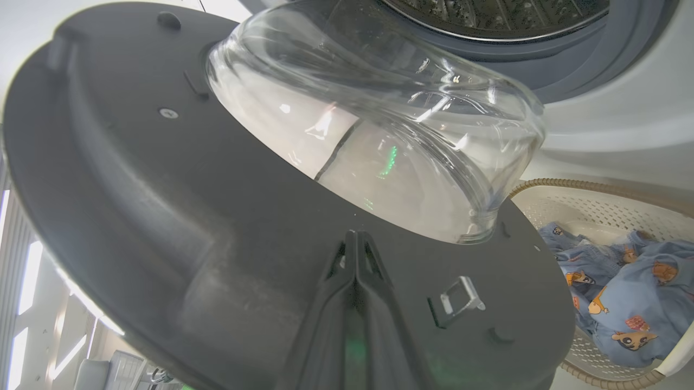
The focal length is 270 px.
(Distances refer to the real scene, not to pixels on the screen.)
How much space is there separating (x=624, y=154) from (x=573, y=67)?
0.127m

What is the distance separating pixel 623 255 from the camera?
350mm

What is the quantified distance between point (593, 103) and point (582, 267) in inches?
9.32

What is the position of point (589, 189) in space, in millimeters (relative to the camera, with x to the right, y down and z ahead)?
(343, -7, 366)

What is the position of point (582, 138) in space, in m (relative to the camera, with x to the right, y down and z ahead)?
(0.265, -0.062, 0.291)

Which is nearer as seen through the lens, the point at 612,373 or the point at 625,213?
the point at 612,373

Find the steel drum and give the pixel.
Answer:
(488, 11)

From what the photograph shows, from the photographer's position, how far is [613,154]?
27.0 cm

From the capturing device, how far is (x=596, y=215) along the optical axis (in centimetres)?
41.9

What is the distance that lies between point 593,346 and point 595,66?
1.170ft

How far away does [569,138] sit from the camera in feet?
1.005

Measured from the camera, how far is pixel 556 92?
244 mm

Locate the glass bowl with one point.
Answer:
(391, 135)

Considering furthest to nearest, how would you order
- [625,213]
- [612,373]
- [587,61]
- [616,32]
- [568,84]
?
[625,213] → [612,373] → [568,84] → [587,61] → [616,32]

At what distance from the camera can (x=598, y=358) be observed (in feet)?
1.024

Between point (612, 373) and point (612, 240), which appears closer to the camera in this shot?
point (612, 373)

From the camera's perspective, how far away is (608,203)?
0.369 metres

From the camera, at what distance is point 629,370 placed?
0.916 ft

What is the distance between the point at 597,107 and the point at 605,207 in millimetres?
230
